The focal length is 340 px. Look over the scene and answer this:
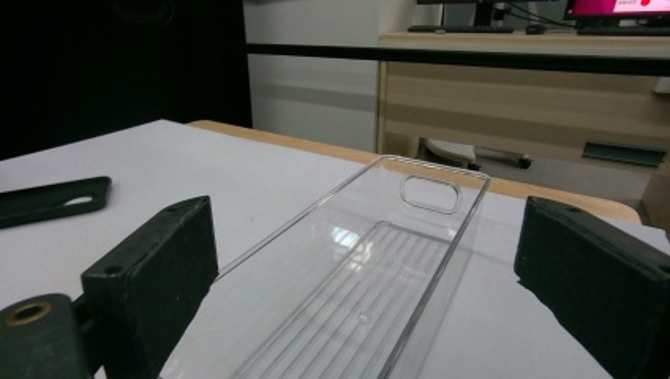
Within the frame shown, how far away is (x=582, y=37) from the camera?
116.1 cm

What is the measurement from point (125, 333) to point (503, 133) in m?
1.502

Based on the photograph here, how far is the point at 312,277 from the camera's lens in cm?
25.8

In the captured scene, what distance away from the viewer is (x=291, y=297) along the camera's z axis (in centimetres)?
24.0

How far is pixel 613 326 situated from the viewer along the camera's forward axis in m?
0.067

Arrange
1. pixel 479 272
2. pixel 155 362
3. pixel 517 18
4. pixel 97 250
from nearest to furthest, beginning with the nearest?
pixel 155 362 → pixel 479 272 → pixel 97 250 → pixel 517 18

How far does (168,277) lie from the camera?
7.1cm

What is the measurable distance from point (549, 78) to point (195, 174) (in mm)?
1252

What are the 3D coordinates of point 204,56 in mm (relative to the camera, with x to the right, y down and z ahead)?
(-571, -599, 1518)

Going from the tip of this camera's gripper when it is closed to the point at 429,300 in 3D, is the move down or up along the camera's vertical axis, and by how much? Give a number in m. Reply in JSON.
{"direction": "down", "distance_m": 0.043}

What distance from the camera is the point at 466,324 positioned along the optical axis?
236mm

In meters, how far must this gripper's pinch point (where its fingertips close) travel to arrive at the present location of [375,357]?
0.139

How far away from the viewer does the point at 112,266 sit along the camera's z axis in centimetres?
6.1

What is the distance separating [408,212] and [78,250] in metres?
0.311

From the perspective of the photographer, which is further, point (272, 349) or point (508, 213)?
point (508, 213)

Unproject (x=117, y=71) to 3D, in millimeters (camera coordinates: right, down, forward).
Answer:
(-854, -471, 1348)

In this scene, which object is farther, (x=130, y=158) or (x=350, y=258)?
(x=130, y=158)

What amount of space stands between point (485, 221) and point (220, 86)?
1504 mm

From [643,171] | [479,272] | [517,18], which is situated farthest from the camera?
[517,18]

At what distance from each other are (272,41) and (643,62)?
1439 millimetres

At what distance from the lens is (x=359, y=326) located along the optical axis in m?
0.234

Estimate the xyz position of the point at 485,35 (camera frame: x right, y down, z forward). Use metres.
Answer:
(0.587, -0.596, 1.308)

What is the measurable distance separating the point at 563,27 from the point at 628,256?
5.840 feet

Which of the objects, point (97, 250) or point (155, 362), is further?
point (97, 250)

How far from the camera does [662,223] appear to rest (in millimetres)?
1356

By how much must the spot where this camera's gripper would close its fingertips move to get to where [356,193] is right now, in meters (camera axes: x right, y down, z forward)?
(0.011, -0.006, 0.176)

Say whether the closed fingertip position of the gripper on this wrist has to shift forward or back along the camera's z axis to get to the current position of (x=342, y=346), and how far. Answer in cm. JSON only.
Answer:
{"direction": "forward", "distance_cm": 10.6}
